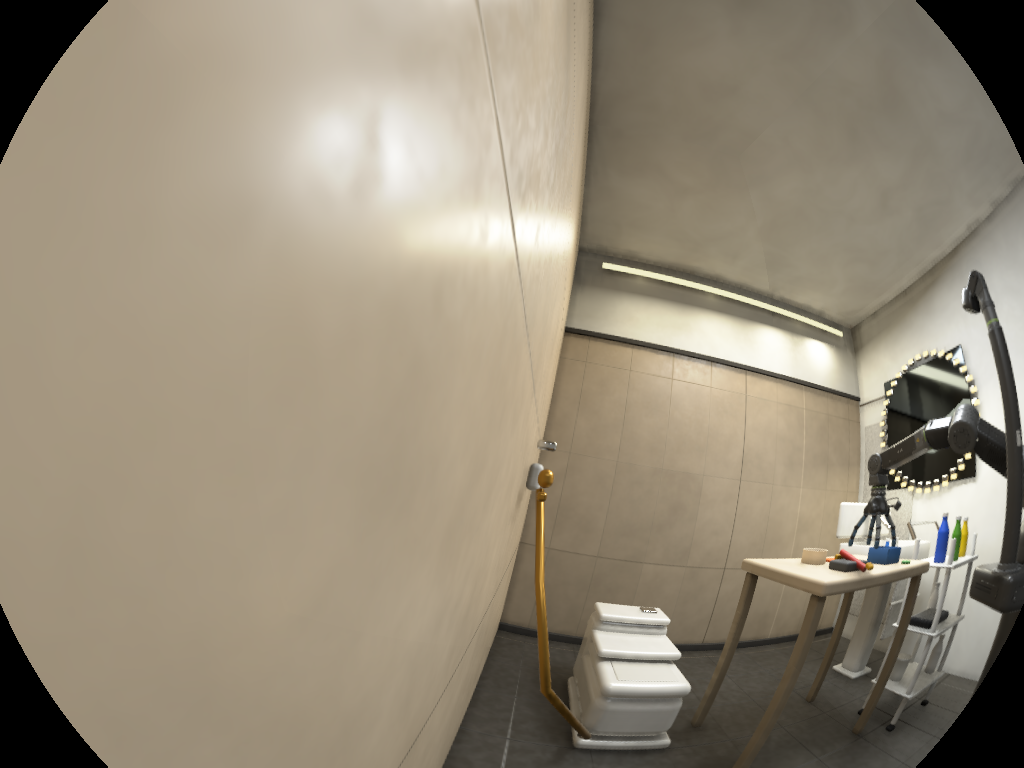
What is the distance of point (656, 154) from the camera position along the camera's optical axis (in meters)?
1.41

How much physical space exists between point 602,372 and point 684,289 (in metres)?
0.96

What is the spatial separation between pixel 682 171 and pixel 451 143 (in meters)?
1.97

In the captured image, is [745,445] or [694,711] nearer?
[694,711]

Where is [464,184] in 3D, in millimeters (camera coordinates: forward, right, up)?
(163, -26, 111)

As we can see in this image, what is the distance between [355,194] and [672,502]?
85.88 inches

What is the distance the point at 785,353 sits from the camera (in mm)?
1998

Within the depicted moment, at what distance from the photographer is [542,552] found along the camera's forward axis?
876 millimetres

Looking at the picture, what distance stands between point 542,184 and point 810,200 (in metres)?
2.06

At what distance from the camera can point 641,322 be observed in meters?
2.18

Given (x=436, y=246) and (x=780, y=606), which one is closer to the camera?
(x=436, y=246)

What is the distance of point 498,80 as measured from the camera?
0.529 feet

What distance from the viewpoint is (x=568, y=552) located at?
1.81 metres

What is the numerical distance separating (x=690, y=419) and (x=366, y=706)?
2227mm

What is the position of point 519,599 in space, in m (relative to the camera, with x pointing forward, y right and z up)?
(1.749, 0.045, -1.307)

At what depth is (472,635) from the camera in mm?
566

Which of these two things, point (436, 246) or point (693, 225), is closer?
point (436, 246)

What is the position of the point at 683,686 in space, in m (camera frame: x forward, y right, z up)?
(0.714, 0.594, -1.048)

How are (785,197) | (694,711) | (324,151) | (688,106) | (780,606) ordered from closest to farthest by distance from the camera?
(324,151) → (694,711) → (688,106) → (785,197) → (780,606)

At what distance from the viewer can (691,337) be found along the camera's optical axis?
2.11 m

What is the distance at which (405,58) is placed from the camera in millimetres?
77

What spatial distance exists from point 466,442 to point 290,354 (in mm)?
211

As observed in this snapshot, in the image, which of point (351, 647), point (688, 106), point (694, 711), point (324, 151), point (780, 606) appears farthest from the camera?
point (780, 606)
